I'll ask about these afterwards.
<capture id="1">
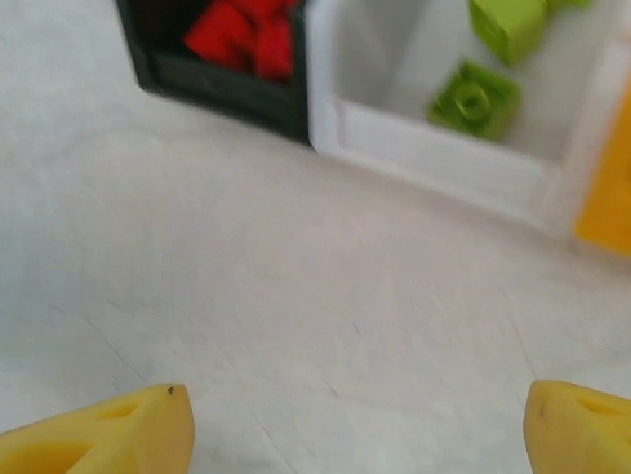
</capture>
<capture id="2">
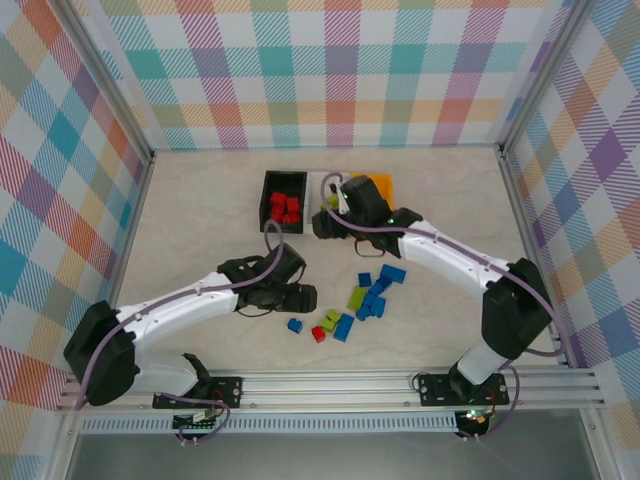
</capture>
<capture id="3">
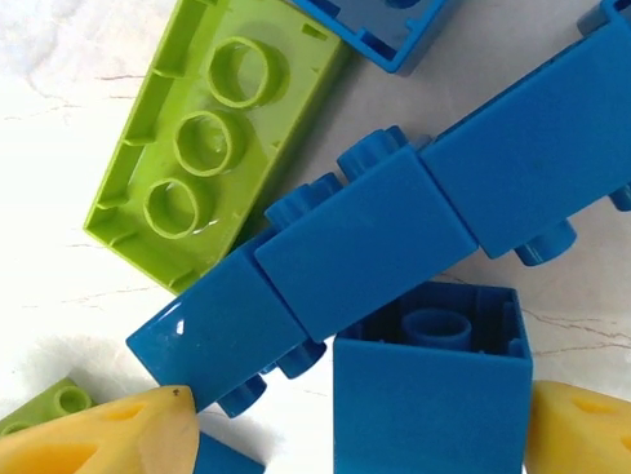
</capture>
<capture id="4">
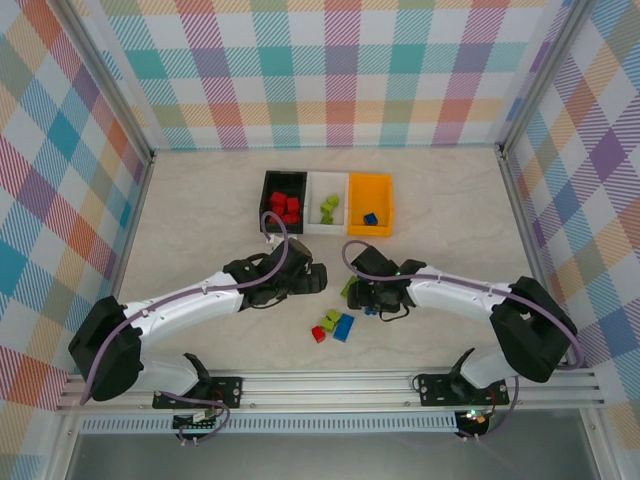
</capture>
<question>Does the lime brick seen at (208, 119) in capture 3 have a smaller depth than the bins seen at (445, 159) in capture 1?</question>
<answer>yep</answer>
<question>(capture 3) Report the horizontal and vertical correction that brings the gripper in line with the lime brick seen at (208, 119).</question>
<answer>left: 3.1 centimeters and up: 4.5 centimeters</answer>
